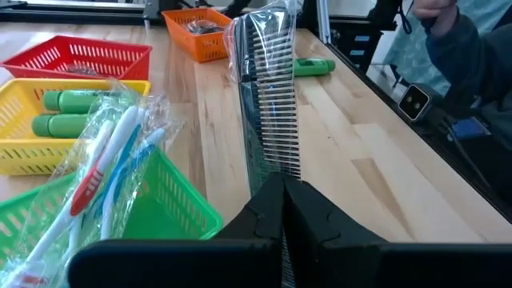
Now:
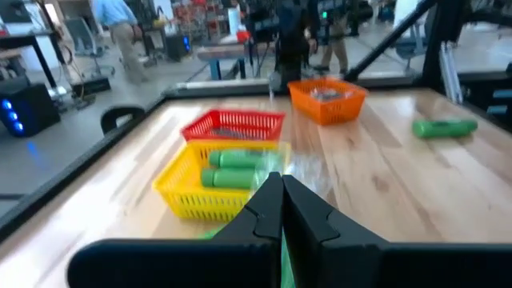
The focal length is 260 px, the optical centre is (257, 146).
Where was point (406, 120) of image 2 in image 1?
hidden
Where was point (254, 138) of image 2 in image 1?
[117, 75]
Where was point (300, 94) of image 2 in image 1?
[177, 26]
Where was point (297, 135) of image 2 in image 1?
[170, 73]
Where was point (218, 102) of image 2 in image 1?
[77, 29]
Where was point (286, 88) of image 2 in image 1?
[161, 18]
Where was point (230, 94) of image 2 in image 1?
[92, 19]
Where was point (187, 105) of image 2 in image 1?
[28, 29]
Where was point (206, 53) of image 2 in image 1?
out of view
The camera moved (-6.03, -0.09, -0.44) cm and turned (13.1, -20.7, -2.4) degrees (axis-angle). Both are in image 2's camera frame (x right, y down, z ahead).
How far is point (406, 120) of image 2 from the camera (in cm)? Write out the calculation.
In image 1: hidden, so can't triangulate
Depth by eye ≈ 60.8 cm
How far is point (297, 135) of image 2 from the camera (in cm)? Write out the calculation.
In image 1: (170, 73)
Lens distortion: small
Without the rotation = (170, 73) rotated by (-13.1, 20.7, 2.4) degrees = (270, 135)
Parallax in x = 270 − 297 = -27 px
Pixels from centre = 270 − 257 = 13 px
Depth = (focal length × move right − pixels from centre × move ahead) / parallax = (260 × (-6.03) − 13 × (-0.44)) / (-27) = (-1567.8 − (-5.72)) / (-27) = -1562.08 / (-27) = 57.9 cm
